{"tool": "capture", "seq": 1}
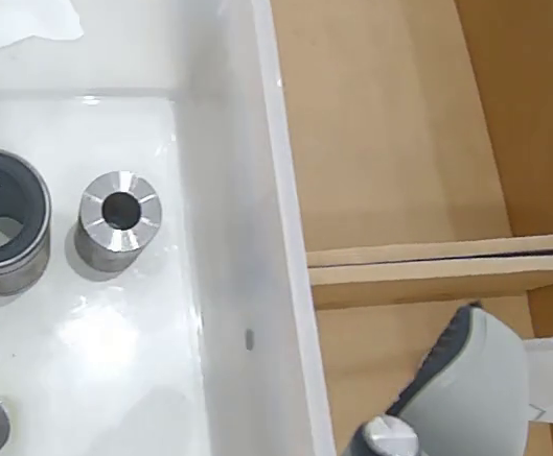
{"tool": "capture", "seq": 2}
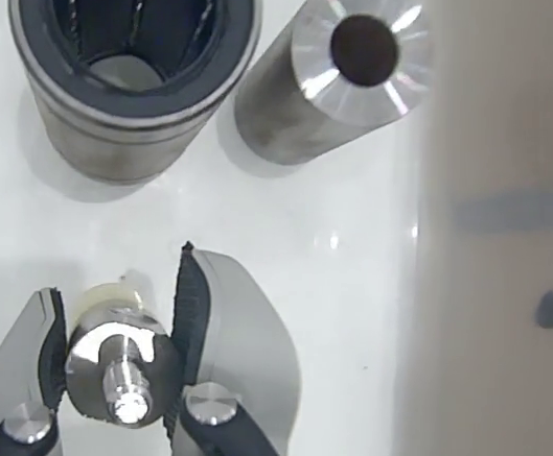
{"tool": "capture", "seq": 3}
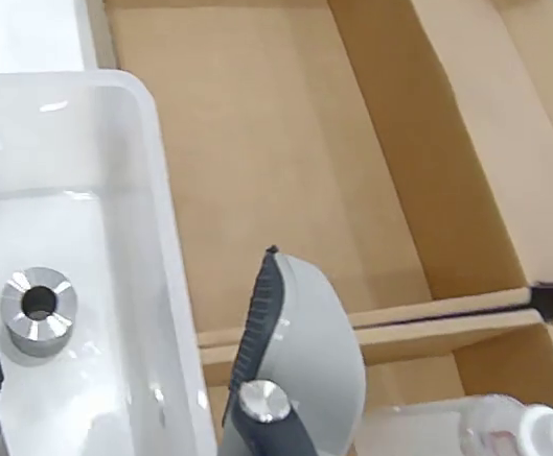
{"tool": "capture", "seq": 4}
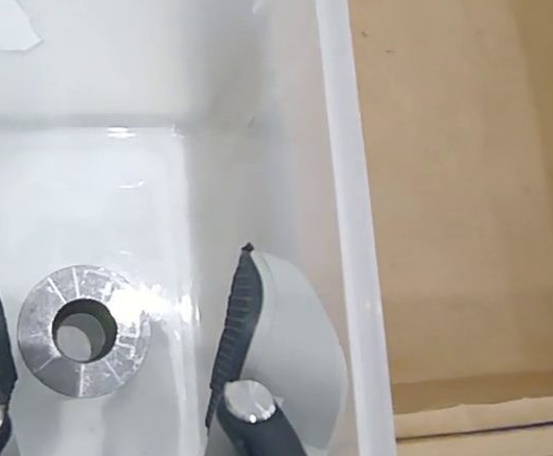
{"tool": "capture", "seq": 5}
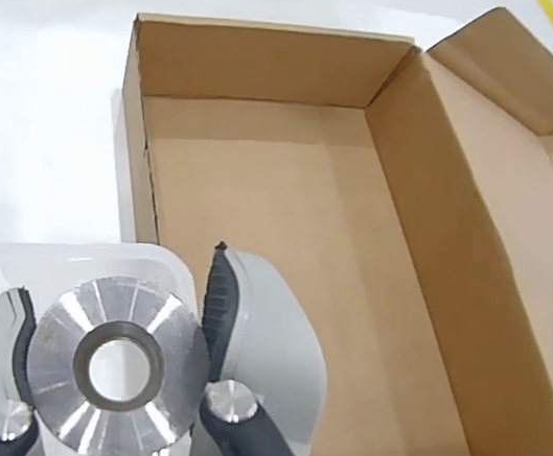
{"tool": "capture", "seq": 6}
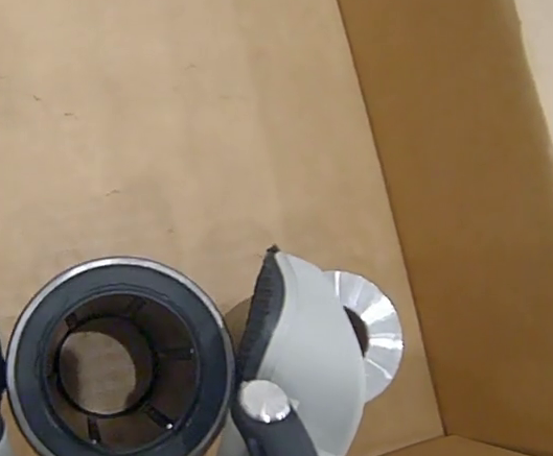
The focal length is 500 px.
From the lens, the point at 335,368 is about 3.9 in away.
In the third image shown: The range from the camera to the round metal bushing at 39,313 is 9.3 in.
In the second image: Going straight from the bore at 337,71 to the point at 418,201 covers 3.0 in.
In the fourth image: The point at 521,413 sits 6.1 in from the camera.
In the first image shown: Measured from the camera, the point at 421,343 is 12.7 in away.
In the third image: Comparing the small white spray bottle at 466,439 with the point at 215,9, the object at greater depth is the point at 215,9.
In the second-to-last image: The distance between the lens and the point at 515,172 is 17.1 in.
